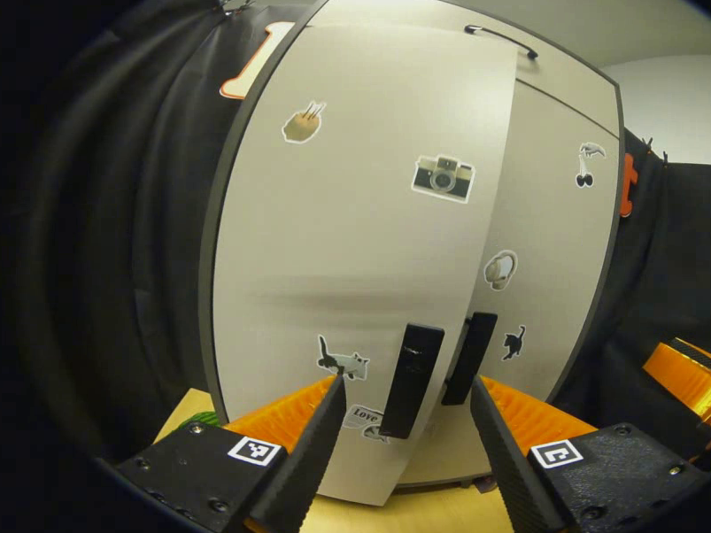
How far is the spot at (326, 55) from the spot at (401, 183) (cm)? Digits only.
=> 19.3
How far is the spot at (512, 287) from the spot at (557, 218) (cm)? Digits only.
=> 11.7
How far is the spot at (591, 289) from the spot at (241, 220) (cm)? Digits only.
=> 45.4
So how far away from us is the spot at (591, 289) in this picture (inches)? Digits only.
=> 11.8
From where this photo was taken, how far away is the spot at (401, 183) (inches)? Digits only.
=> 8.6
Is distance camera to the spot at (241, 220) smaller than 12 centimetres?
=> no
